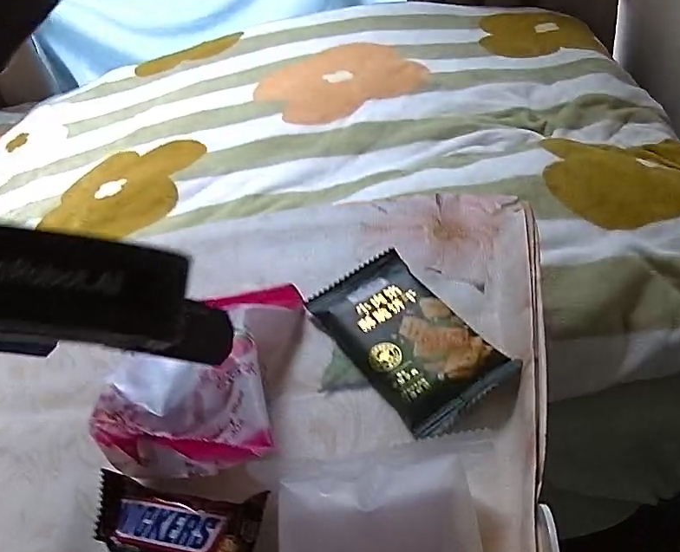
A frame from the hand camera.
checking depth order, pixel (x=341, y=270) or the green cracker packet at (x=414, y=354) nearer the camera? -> the green cracker packet at (x=414, y=354)
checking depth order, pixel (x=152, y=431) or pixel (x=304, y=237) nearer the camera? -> pixel (x=152, y=431)
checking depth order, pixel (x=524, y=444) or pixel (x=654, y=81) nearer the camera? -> pixel (x=524, y=444)
